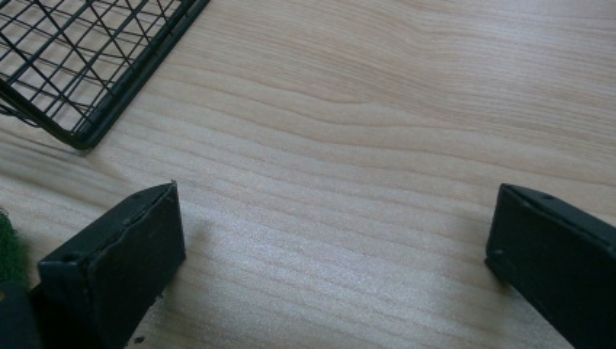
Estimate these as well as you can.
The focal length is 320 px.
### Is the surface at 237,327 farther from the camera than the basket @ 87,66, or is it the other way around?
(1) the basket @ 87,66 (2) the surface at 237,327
(1)

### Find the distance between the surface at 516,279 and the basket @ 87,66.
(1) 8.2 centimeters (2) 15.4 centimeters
(2)

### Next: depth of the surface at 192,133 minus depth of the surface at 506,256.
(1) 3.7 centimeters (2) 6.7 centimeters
(1)

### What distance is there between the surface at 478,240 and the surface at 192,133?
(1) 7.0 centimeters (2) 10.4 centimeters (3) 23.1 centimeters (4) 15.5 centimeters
(2)

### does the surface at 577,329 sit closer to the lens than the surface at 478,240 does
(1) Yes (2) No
(1)

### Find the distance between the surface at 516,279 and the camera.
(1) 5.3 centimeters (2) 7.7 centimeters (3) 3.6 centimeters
(2)

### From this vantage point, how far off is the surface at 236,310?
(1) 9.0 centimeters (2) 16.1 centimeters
(1)

